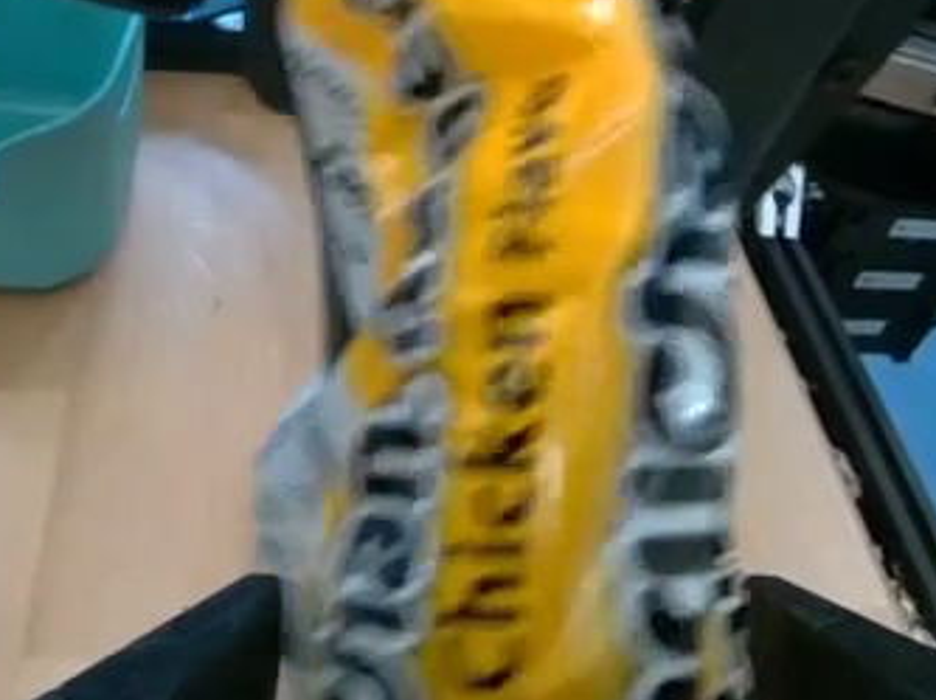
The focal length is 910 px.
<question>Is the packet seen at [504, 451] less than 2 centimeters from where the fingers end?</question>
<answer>No</answer>
